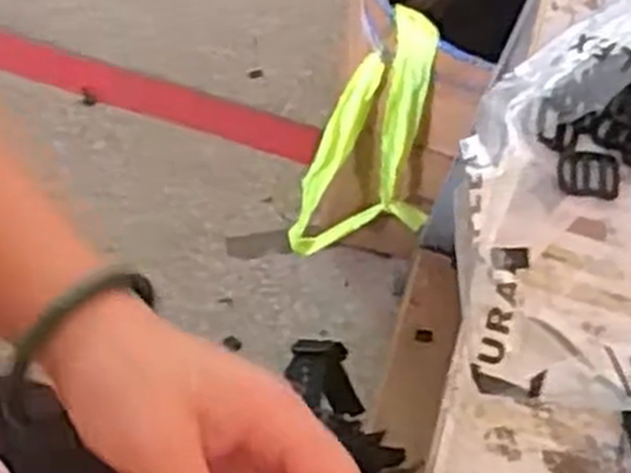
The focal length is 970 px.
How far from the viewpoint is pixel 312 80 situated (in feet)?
4.492

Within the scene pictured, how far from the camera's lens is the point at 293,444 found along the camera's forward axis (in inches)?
13.48

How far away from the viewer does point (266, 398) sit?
34.3 centimetres

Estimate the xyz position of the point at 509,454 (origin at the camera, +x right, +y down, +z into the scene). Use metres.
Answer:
(0.098, 0.110, 0.483)

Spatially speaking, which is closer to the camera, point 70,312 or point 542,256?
point 70,312

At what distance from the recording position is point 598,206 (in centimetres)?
53.6

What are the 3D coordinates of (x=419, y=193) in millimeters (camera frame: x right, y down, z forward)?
(118, -49, 1098)

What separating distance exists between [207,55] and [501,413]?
3.308ft

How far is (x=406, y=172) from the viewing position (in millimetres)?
1040

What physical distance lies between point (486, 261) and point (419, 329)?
0.573 meters

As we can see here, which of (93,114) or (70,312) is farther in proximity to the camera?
(93,114)

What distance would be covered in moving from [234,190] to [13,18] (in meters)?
0.419

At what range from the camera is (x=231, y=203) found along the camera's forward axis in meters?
1.311

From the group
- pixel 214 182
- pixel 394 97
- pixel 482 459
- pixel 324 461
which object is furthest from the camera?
pixel 214 182

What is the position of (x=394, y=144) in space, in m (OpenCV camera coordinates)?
(0.079, -0.092, 0.976)

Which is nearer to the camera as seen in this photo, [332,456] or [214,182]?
[332,456]

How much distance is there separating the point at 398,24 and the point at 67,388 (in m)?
0.594

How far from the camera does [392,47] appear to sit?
0.880m

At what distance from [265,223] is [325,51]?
0.273 metres

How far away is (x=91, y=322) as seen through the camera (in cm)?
34.9

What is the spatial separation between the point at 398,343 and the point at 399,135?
0.255 metres

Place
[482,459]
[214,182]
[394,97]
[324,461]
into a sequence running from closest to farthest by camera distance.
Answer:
[324,461] → [482,459] → [394,97] → [214,182]

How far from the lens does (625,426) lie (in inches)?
19.34
